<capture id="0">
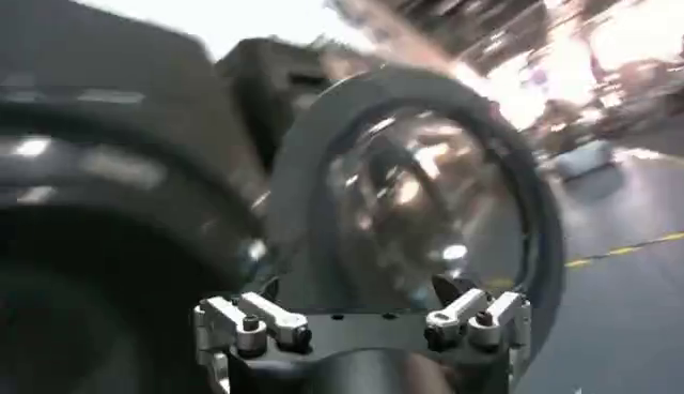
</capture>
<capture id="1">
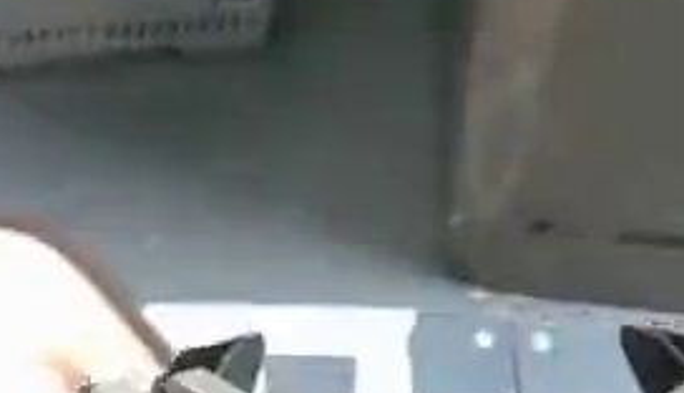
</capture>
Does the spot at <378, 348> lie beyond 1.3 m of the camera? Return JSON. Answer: {"estimate": false}
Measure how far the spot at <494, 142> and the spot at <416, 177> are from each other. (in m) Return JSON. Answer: {"estimate_m": 0.22}
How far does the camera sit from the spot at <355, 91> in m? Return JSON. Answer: {"estimate_m": 0.86}
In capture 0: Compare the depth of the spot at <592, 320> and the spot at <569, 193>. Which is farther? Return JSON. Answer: {"estimate": "spot at <569, 193>"}
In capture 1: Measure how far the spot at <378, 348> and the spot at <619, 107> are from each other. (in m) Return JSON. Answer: {"estimate_m": 0.28}
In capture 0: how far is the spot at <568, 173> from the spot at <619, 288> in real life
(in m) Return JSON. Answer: {"estimate_m": 3.20}
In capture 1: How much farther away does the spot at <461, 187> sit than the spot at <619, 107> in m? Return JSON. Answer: {"estimate_m": 0.12}
